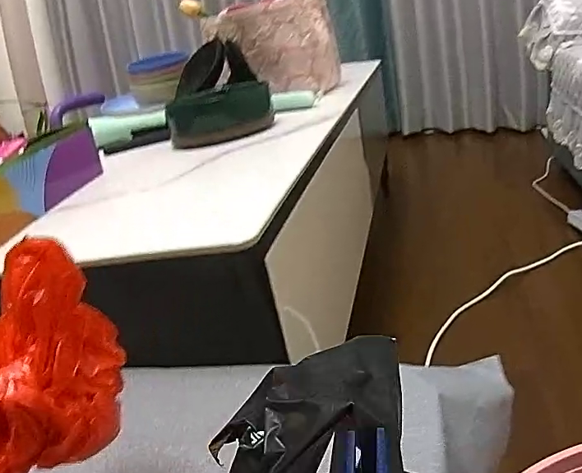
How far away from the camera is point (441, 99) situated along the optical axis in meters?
2.061

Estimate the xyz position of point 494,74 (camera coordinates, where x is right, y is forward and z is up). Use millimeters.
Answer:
(828, 1949, 715)

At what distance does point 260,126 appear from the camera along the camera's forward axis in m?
0.652

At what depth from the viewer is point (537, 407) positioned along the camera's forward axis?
647mm

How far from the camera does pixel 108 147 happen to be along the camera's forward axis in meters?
0.779

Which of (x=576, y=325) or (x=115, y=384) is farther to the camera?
(x=576, y=325)

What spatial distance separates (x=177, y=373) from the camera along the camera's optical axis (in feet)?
1.237

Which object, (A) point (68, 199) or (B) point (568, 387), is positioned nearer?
(A) point (68, 199)

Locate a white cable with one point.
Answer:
(496,285)

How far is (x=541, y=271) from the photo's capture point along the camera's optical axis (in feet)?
3.230

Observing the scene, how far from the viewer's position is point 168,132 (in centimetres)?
75.7

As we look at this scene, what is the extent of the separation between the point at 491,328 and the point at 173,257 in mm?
682

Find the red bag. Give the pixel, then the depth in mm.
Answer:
(34,373), 191 mm

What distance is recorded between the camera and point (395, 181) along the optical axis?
1.649 meters

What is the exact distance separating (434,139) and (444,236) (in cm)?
96.8

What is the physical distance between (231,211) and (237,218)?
0.69 inches

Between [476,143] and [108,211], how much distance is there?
176.1 centimetres

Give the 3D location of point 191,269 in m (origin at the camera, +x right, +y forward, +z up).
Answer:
(-0.068, 0.343, -0.021)

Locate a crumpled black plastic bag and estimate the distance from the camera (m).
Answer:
[316, 415], 0.126 m

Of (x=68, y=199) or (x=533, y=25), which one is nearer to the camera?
(x=68, y=199)
